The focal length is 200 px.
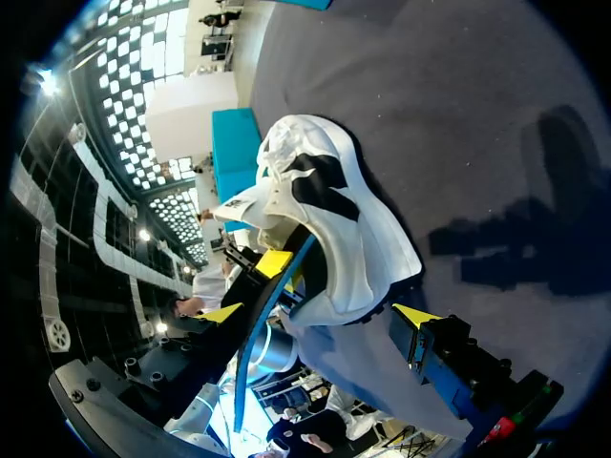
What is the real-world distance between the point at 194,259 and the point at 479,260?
332.03 inches

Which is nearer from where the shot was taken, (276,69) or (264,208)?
(264,208)

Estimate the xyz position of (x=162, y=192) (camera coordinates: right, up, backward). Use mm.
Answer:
(-5549, 1506, -5438)

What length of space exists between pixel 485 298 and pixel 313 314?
5.65 inches

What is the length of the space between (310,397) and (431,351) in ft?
12.351

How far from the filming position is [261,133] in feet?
1.666

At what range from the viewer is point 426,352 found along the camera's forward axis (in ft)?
0.211

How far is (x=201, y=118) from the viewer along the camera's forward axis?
4191 millimetres

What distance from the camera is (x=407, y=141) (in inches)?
5.97

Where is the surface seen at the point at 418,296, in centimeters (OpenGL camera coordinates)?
(10.2, -6.3, -18.2)

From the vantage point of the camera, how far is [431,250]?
0.159m

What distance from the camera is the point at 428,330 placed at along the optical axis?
67 mm

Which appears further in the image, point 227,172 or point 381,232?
point 227,172

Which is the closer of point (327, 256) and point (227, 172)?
point (327, 256)

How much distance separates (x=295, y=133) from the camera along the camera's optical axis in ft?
0.702

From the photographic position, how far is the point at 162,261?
5705mm

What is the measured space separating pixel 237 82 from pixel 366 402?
655.7 centimetres
